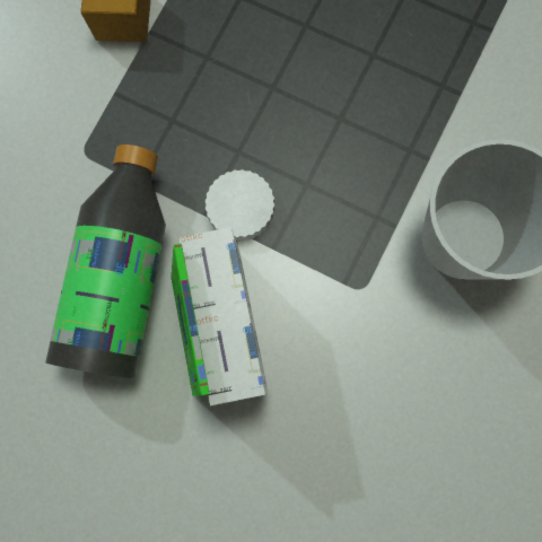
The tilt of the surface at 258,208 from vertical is 90°.
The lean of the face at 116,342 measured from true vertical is 48°.
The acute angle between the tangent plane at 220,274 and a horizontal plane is 0°.
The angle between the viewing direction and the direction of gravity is 10°.
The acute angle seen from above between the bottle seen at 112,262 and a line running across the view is 80°.
